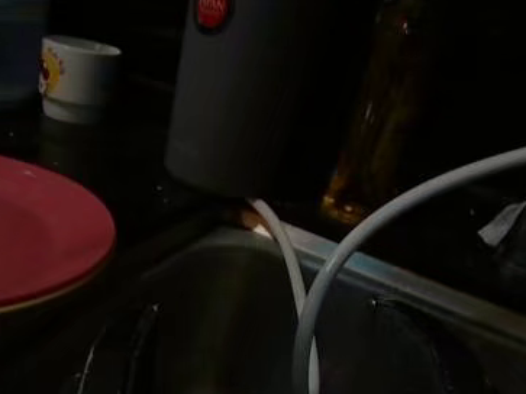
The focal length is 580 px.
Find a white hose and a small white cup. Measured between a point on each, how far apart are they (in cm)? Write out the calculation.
White hose: at (268, 215), depth ≈ 55.0 cm
Small white cup: at (78, 68), depth ≈ 61.9 cm
Gap across the image ≈ 25.1 cm
Depth gap = 61.9 − 55.0 = 6.9 cm
Straight-line distance = √(gap across the image² + depth gap²) = √(25.1² + 6.9²) = 26.0 cm
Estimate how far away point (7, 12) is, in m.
0.598
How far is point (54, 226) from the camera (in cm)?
39.1
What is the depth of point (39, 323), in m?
0.348
